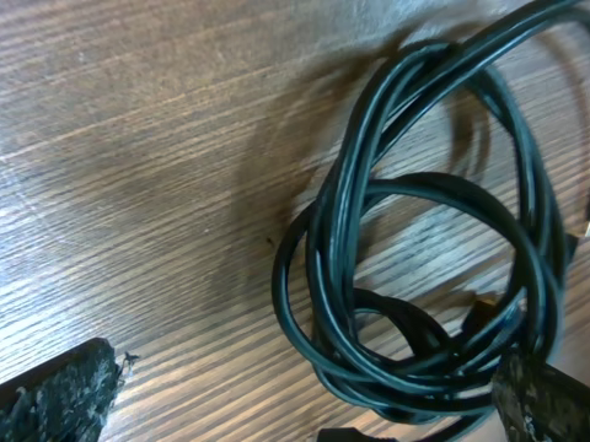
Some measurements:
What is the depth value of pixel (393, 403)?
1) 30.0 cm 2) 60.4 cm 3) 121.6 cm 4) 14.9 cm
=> 4
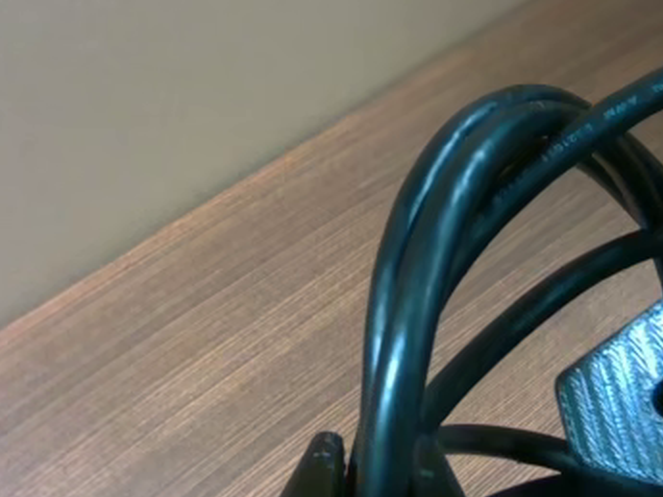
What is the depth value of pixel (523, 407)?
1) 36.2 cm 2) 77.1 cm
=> 1
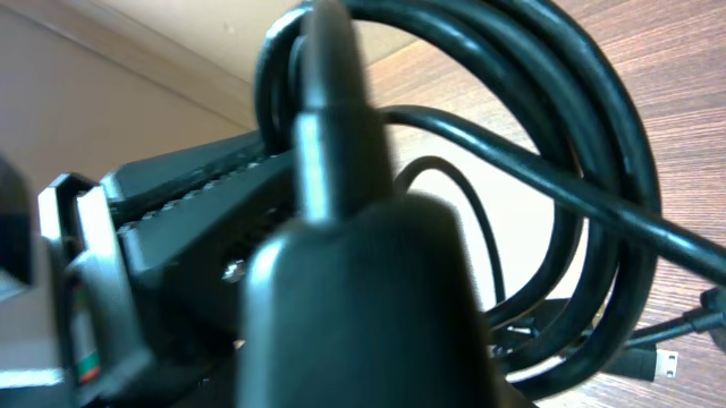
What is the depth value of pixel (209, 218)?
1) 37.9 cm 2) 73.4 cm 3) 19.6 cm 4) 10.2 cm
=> 4
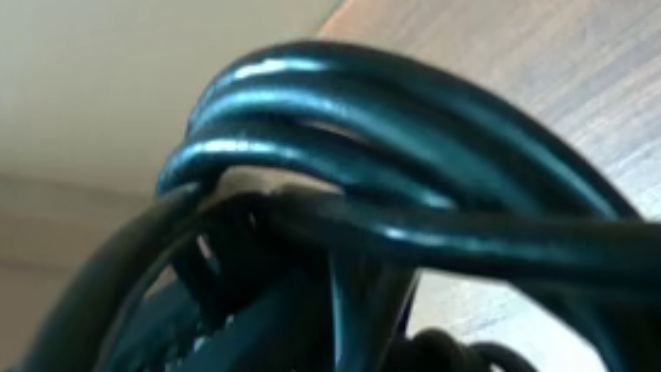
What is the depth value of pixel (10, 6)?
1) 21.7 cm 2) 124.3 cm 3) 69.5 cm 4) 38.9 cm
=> 3
